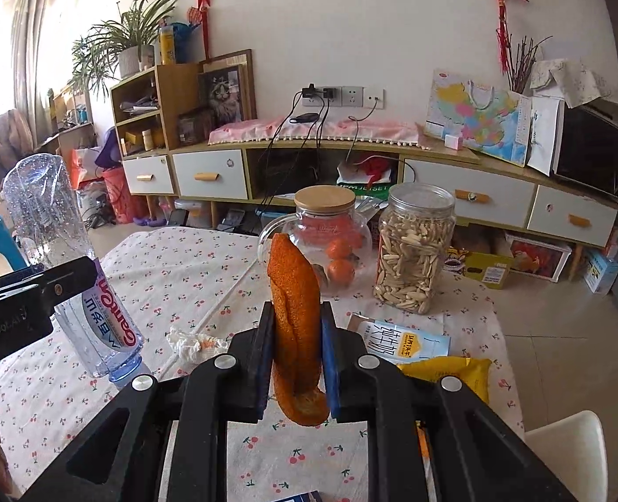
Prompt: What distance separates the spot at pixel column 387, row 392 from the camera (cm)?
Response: ~6.4 cm.

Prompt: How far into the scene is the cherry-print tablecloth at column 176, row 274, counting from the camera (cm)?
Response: ~41.1 cm.

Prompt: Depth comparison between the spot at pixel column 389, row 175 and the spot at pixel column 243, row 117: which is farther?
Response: The spot at pixel column 243, row 117.

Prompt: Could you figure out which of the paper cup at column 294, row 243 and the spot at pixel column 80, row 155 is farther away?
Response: I can't tell, because I don't see any paper cup.

